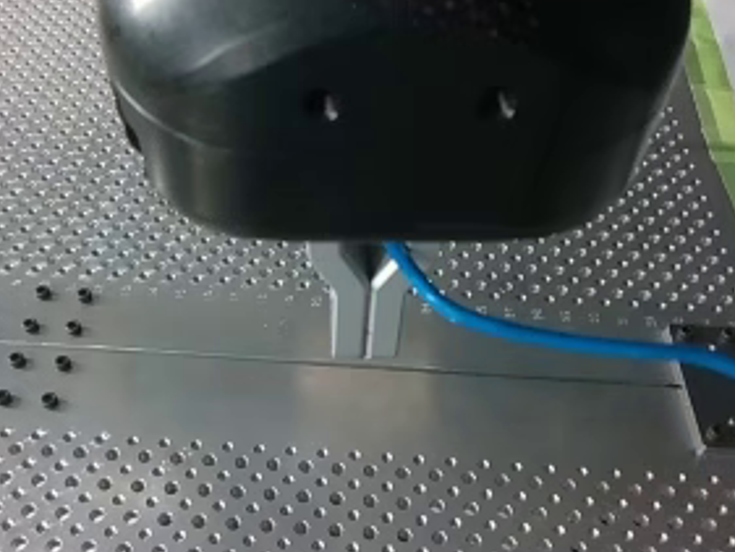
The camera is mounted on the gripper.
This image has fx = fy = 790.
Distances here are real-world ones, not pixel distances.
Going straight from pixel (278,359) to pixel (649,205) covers 33.9 centimetres.
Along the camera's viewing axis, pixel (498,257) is 61.8 centimetres out.
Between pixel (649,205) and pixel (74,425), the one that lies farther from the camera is pixel (649,205).
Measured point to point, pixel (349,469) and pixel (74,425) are 17.6 centimetres apart.
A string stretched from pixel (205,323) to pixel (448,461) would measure 19.3 centimetres.
